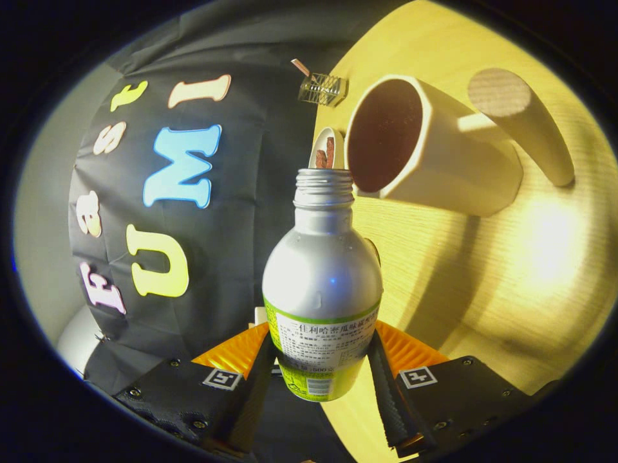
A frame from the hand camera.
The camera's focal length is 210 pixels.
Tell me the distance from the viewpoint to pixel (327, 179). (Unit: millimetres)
around 89 mm

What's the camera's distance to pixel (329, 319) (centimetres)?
around 8.4 cm

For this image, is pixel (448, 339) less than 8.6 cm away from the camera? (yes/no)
no

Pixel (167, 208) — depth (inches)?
around 25.0 in

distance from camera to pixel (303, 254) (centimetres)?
around 9.0 cm

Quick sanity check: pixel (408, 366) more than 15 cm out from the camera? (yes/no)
no

